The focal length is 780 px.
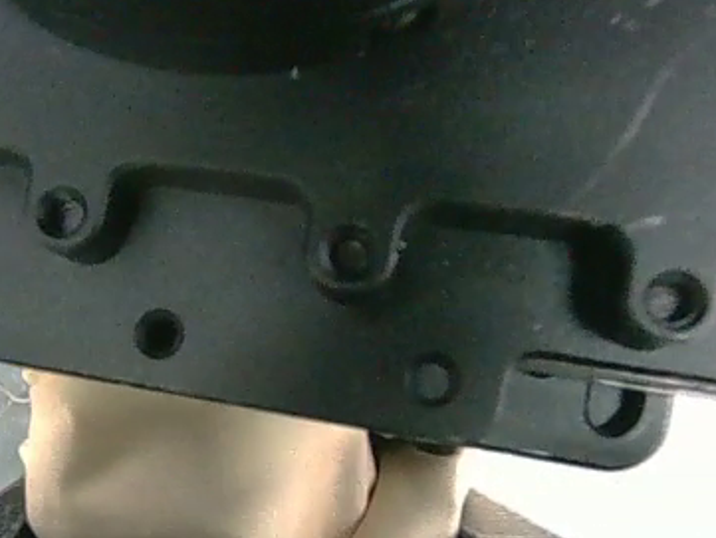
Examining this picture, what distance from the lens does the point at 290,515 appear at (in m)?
0.083

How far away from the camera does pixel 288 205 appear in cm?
5.7

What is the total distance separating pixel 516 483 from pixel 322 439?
0.483 feet

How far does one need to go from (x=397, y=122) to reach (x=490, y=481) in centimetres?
17.5

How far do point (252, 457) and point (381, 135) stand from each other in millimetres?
41

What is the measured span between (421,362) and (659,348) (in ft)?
0.052

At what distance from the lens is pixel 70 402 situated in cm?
7.7

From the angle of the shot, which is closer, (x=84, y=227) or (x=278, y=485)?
(x=84, y=227)

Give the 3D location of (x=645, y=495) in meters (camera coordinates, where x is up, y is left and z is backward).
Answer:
(-0.071, -0.089, -0.251)

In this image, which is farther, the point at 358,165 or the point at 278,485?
the point at 278,485

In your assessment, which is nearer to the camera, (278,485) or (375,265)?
(375,265)

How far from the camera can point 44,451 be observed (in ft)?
0.260

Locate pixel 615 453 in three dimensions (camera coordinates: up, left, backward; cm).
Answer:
(-1.5, -2.1, -6.6)

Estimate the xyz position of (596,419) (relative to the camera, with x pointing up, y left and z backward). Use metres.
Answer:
(-0.013, -0.020, -0.067)

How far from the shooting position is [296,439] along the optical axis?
8.1 cm

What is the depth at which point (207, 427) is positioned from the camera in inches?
3.08

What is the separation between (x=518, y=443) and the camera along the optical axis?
65mm

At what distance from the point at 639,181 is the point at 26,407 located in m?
0.120

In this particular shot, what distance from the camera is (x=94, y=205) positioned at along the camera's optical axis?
0.176 ft

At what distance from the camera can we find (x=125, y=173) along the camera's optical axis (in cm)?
5.4

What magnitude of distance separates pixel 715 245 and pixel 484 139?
16 millimetres
